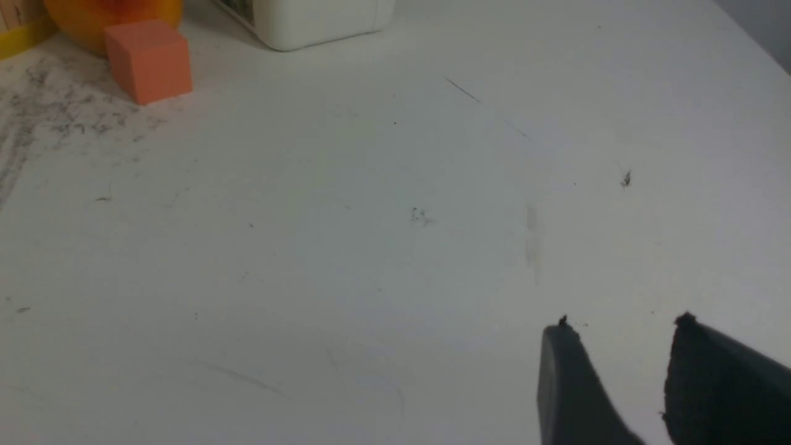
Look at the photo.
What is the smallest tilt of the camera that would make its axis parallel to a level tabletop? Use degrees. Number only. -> 44
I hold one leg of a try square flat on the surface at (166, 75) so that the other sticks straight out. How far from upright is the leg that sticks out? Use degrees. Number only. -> 89
